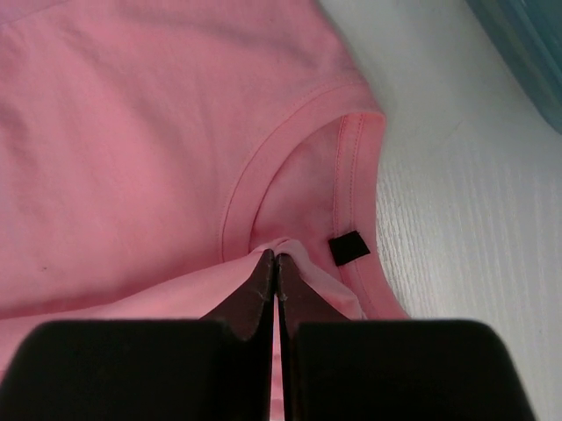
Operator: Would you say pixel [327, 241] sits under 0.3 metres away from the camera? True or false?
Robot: true
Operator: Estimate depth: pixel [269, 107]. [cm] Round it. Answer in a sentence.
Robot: Along the camera's viewing axis, pixel [269, 107] is 18 centimetres out.
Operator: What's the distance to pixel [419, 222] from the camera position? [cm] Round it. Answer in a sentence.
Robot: Pixel [419, 222] has a depth from the camera of 18 centimetres.
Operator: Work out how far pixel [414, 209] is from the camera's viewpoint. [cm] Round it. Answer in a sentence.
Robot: The z-distance from the camera to pixel [414, 209] is 18 centimetres.
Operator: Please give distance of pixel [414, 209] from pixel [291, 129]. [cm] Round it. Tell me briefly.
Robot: Straight-line distance, pixel [414, 209] to pixel [291, 129]: 8 centimetres.
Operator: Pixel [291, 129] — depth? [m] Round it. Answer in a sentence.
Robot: The z-distance from the camera to pixel [291, 129] is 0.18 metres.
